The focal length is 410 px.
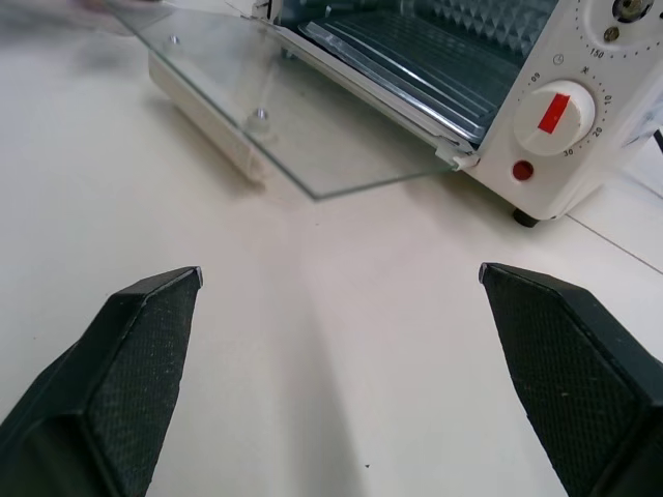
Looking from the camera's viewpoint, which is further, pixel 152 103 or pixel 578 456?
pixel 152 103

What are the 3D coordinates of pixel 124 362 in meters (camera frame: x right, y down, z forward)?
(-0.032, 0.018, 0.064)

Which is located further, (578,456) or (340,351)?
(340,351)

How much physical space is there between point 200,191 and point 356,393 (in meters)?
0.14

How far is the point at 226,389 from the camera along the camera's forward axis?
0.488 ft

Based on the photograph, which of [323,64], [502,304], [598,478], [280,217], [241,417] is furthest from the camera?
[323,64]

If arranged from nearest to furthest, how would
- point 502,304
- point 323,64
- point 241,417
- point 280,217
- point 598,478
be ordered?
1. point 598,478
2. point 502,304
3. point 241,417
4. point 280,217
5. point 323,64

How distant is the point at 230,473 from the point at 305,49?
30.4 cm

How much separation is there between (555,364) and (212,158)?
227 millimetres

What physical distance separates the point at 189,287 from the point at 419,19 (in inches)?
18.72

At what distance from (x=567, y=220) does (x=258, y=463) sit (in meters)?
0.26

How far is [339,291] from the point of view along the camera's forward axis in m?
0.20

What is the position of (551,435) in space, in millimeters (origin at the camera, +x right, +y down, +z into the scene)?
(41, 34, 73)

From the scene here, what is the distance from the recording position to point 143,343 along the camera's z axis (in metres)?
0.07

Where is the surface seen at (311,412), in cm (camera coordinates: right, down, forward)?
(-0.5, 6.1, 14.9)

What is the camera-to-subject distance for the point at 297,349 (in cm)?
16.8

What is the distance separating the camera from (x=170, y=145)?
0.26 m

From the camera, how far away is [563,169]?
0.782ft

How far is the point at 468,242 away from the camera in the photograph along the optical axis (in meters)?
0.25

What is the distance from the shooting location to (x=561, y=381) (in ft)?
0.23

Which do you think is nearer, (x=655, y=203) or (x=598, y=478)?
(x=598, y=478)

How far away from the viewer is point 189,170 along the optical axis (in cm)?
24.4
